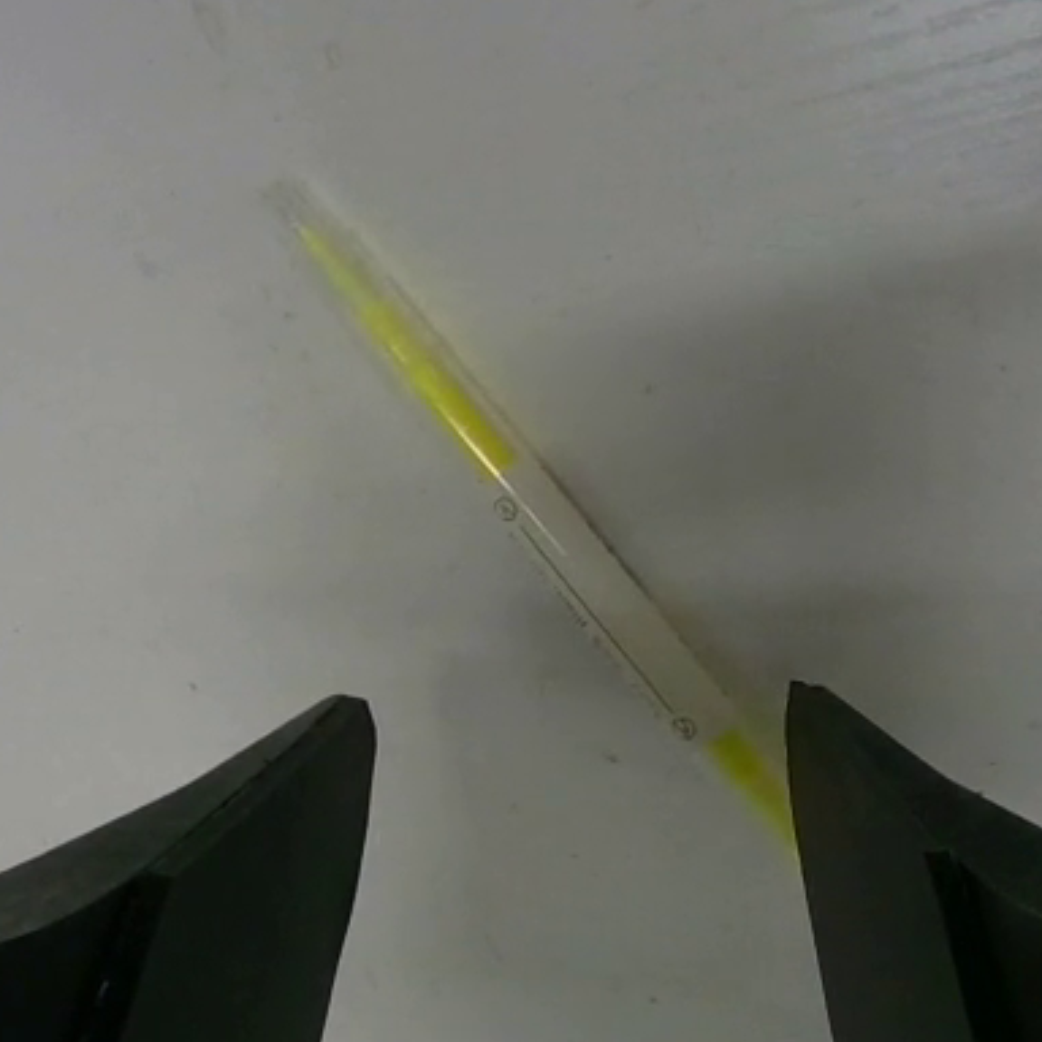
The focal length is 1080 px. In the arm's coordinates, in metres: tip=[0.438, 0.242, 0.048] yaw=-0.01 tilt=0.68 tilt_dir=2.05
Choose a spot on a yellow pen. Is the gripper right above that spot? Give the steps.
Yellow pen: pixel (601, 592)
Where the gripper would land: (621, 670)
Gap right in the picture ~ -0.002 m
Gap up in the picture ~ 0.012 m
Picture right, in the arm's axes = (cos(yaw), sin(yaw)) = (cos(-0.01), sin(-0.01)) = (1.000, -0.010)
Picture up, in the arm's axes = (-sin(yaw), cos(yaw)) = (0.010, 1.000)
Move = gap right * picture right + gap up * picture up = -0.002 * (1.000, -0.010) + 0.012 * (0.010, 1.000) = (-0.002, 0.012) m
Target = tip + move = (0.438, 0.242) + (-0.002, 0.012) = (0.436, 0.254) m
Distance to move = sqrt((-0.002)**2 + 0.012**2) = 0.012 m
Lined up (within 0.02 m)? 0.012 < 0.02, so yes
